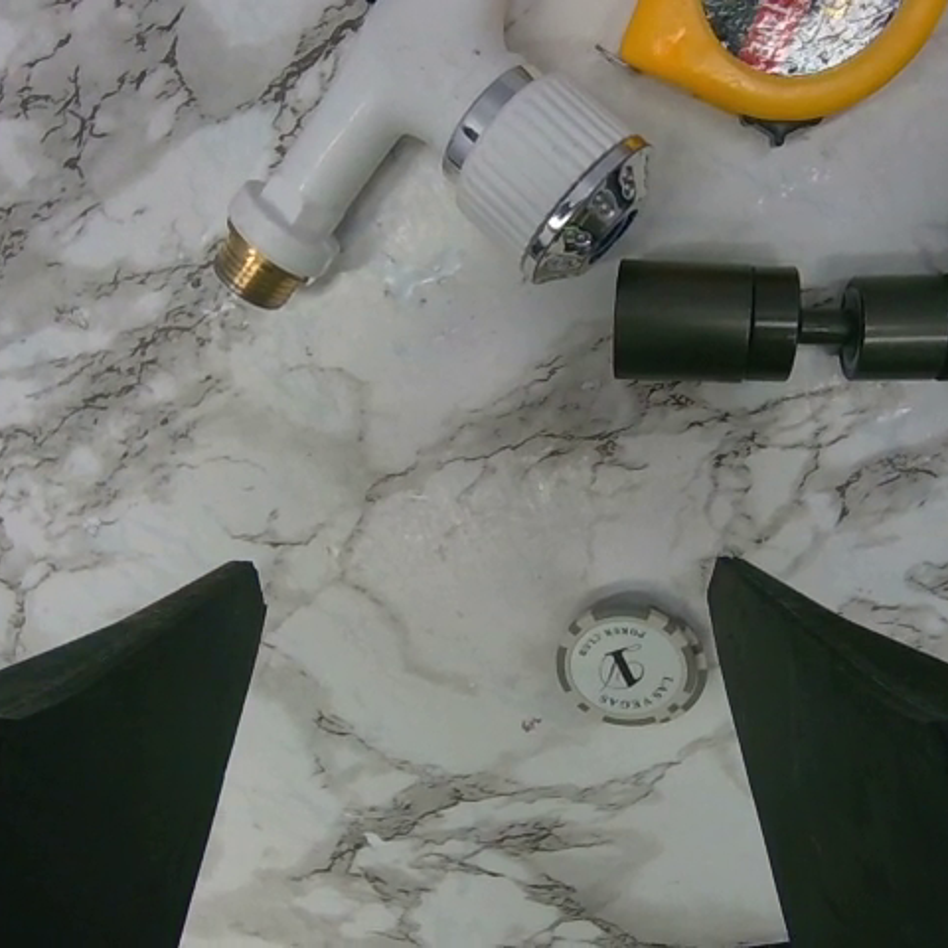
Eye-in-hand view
<question>Hey, is the white tap fitting within 4 cm of your fingertips right now? Reply YES or NO.</question>
<answer>NO.</answer>
<question>does the gripper's pointing line pass within 4 cm of the yellow tape measure
Reply YES or NO.</question>
<answer>NO.</answer>
<question>Estimate how far from the lens the yellow tape measure is. Answer in centimeters.</question>
<answer>15.4</answer>
